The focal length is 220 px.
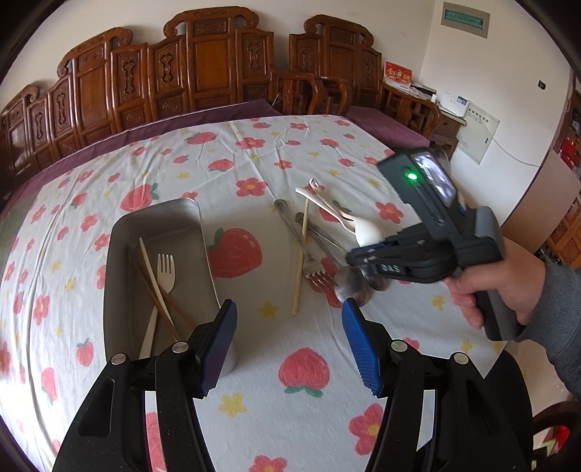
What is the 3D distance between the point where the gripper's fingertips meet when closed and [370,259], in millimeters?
119

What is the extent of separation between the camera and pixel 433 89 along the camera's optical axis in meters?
1.229

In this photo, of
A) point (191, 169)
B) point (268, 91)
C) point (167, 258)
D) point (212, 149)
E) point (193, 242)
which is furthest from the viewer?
point (268, 91)

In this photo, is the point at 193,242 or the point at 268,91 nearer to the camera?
the point at 193,242

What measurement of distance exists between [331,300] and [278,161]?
0.306 meters

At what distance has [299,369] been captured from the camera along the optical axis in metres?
0.197

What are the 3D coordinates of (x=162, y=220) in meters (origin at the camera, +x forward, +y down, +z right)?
(0.264, -0.036, -0.173)

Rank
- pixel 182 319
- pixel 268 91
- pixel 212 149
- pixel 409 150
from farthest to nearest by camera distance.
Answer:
1. pixel 268 91
2. pixel 212 149
3. pixel 182 319
4. pixel 409 150

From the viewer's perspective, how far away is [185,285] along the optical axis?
241mm

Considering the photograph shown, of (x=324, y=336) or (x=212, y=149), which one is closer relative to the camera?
(x=324, y=336)

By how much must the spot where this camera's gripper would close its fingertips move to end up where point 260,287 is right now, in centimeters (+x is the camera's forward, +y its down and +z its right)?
(12.1, 1.2, -3.4)

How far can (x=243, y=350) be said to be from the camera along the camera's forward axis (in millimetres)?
204

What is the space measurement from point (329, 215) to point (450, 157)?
1.783 meters

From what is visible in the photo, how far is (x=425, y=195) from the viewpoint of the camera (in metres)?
0.142

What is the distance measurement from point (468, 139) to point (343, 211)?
1.699 m

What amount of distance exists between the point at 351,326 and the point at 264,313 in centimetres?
15.1

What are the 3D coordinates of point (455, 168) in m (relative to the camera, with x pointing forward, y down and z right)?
(1.396, -0.656, 1.372)

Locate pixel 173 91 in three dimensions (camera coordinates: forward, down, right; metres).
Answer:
(0.851, -0.829, -0.619)

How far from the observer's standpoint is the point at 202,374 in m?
0.064

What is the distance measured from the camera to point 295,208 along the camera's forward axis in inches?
13.53

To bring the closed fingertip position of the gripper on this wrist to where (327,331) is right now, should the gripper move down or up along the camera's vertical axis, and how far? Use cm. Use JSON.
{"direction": "down", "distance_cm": 5.6}

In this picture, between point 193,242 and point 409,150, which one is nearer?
point 409,150

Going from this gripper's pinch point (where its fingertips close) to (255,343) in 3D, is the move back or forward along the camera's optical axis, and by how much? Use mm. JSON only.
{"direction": "forward", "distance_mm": 80}

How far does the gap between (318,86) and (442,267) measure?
2.568 ft

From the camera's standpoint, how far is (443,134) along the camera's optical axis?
1173 millimetres

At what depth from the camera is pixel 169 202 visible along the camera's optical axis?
0.825 ft

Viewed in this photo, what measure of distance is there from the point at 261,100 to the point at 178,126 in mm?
503
